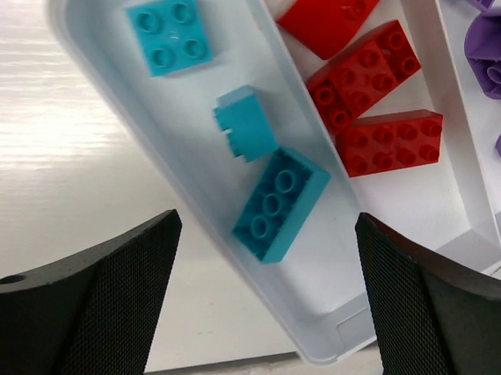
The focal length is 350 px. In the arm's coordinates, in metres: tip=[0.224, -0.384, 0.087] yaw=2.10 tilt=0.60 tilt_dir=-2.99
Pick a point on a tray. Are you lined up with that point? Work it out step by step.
Tray: at (308, 290)
Spot straight below the gripper: (244, 171)
Gap right in the picture ~ 0.045 m
Gap up in the picture ~ -0.097 m
Picture right, in the arm's axes = (cos(yaw), sin(yaw)) = (cos(2.10), sin(2.10)) = (-0.505, 0.863)
Picture up, in the arm's axes = (-sin(yaw), cos(yaw)) = (-0.863, -0.505)
Move = gap right * picture right + gap up * picture up = 0.045 * (-0.505, 0.863) + (-0.097) * (-0.863, -0.505) = (0.061, 0.088) m
Target = tip + move = (0.224, -0.384) + (0.061, 0.088) = (0.285, -0.296) m
Distance to move = sqrt(0.061**2 + 0.088**2) = 0.107 m
Lined up (within 0.02 m)? 0.107 >= 0.02, so no
